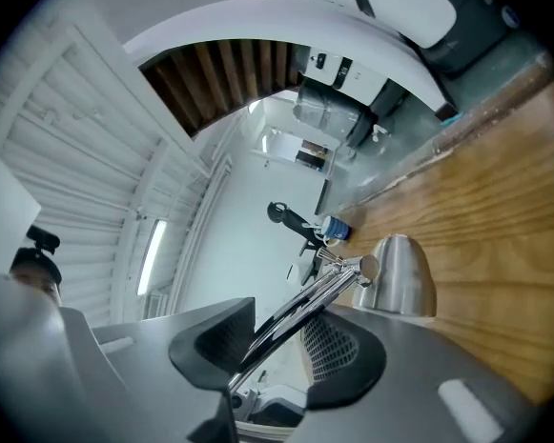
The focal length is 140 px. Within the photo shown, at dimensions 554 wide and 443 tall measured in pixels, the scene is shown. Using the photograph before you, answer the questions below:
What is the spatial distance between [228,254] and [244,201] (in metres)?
1.089

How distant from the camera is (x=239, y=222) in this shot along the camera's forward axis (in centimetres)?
275.8

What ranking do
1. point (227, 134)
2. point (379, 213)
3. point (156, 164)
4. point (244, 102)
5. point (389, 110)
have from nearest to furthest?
point (379, 213)
point (389, 110)
point (156, 164)
point (244, 102)
point (227, 134)

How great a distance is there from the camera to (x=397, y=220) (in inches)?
10.34

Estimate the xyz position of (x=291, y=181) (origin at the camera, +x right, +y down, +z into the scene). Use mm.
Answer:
(293, -828, 2921)

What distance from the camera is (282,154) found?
3.628 m

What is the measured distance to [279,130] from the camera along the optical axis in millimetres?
3146

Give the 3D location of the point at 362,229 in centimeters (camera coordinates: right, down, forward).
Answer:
(26.0, 2.2, 40.0)

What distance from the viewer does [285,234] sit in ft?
8.932

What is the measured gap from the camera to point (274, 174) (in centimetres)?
294.9

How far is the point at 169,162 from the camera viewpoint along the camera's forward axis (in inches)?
67.99

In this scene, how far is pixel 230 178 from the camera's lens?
9.612 ft

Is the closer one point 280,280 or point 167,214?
point 167,214

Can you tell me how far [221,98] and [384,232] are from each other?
233.2 cm

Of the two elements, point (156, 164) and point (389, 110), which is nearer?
point (389, 110)

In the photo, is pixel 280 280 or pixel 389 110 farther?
pixel 280 280

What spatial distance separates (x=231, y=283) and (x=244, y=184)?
6.473 ft

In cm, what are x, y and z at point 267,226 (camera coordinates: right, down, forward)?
(-18.3, 9.1, 275.5)

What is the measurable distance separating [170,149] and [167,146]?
0.057m

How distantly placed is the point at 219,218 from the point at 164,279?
1661 millimetres

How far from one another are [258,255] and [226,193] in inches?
55.82

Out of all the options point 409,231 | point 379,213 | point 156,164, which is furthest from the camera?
point 156,164

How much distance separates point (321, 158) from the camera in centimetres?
391.1
